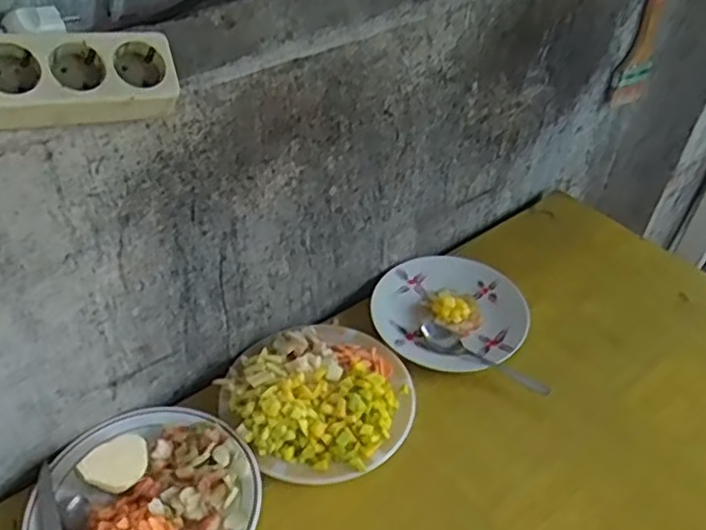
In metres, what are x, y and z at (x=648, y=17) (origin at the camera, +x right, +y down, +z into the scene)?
(0.488, -0.409, 1.099)

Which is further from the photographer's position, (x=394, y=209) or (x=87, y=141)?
(x=394, y=209)

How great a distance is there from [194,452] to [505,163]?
64.2 centimetres

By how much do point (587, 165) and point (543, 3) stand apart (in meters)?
0.473

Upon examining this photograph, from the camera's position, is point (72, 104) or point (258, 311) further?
point (258, 311)

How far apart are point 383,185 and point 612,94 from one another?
55.1 cm

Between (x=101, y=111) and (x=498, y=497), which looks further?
(x=498, y=497)

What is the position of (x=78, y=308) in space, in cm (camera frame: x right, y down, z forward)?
(-25.9, 4.1, 62.8)

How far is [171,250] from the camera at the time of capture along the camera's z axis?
0.666m

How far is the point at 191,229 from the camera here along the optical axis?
0.669 metres

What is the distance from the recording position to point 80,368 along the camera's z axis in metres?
0.673

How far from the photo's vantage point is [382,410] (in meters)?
0.755

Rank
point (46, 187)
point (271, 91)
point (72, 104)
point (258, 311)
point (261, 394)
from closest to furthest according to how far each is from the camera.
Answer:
point (72, 104)
point (46, 187)
point (271, 91)
point (261, 394)
point (258, 311)

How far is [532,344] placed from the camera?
85.8 centimetres

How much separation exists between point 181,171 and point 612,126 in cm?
92.9

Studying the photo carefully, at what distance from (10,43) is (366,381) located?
19.35 inches

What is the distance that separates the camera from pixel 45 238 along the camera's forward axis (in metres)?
0.561

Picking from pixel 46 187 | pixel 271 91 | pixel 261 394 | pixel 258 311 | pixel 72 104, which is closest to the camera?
pixel 72 104

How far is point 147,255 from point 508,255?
58.9cm

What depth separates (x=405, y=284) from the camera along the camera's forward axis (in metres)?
0.949

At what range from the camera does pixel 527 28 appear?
88.3cm

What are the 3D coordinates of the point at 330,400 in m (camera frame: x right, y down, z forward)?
(-0.026, 0.154, 0.755)

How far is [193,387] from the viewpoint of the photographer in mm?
807
